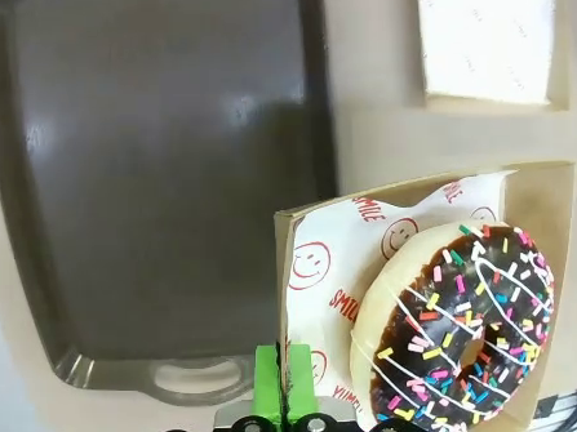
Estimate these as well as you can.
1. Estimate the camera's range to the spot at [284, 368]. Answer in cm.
roughly 12.6 centimetres
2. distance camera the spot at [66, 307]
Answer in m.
roughly 0.402 metres
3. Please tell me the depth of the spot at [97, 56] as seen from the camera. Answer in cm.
roughly 34.1 centimetres
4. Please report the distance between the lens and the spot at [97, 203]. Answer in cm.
roughly 37.4 centimetres
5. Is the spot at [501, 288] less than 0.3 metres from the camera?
yes
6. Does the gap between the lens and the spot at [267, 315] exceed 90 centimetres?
no
